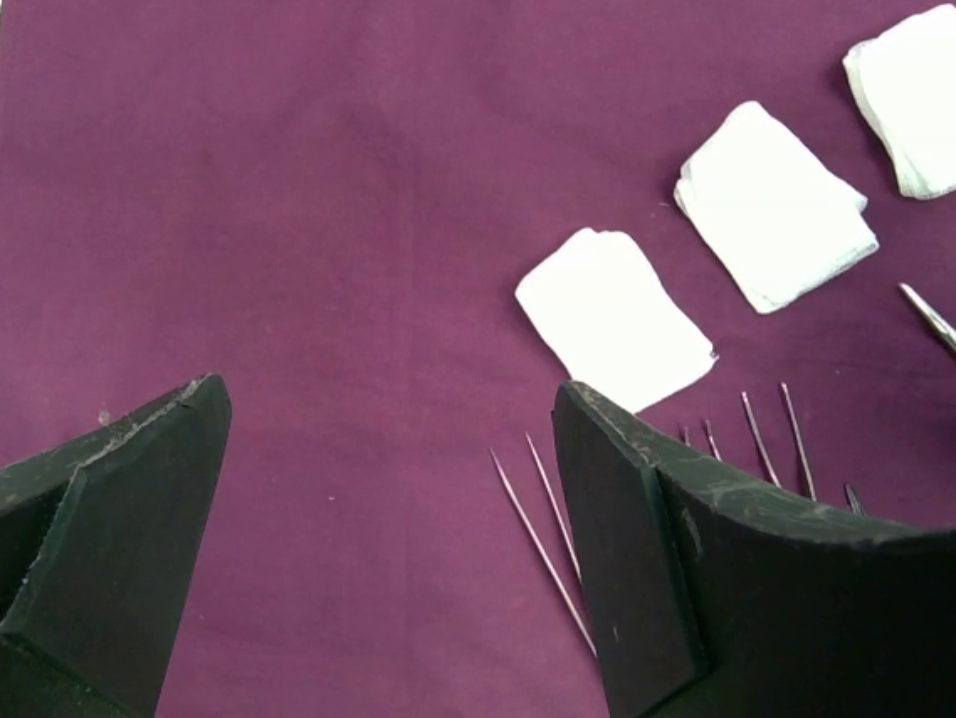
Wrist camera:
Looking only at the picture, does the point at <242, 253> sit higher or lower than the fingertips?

higher

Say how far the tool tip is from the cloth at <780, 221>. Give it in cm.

19.9

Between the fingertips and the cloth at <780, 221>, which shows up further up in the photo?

the cloth at <780, 221>

